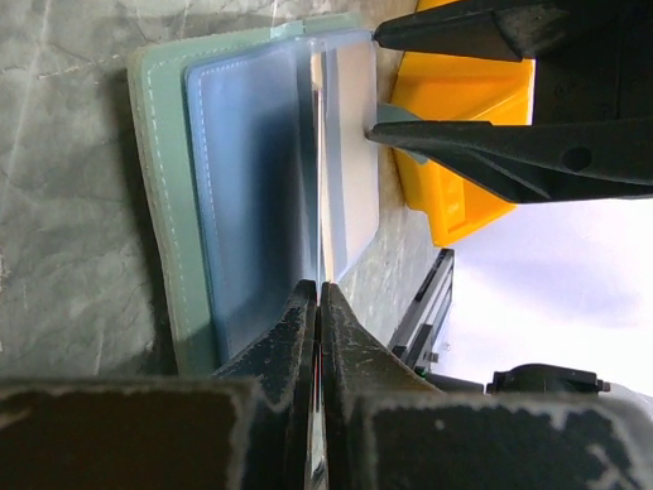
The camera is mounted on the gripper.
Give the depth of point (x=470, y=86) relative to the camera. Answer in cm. 27.4 centimetres
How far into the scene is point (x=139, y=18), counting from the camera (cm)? 10.5 centimetres
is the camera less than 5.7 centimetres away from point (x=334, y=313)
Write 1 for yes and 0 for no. 0
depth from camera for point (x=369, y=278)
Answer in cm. 30.1 centimetres
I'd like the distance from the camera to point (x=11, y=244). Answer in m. 0.085 metres
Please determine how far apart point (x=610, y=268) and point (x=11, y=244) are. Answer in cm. 66.6 centimetres
